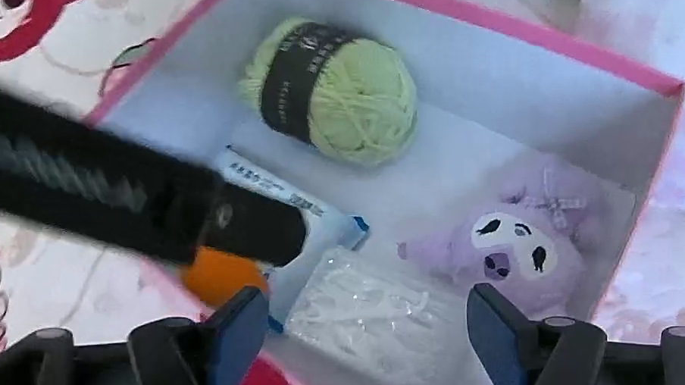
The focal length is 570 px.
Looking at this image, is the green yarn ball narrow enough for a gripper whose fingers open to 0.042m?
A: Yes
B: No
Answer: B
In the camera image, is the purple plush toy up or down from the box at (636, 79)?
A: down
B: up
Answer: A
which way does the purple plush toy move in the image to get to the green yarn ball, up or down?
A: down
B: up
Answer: B
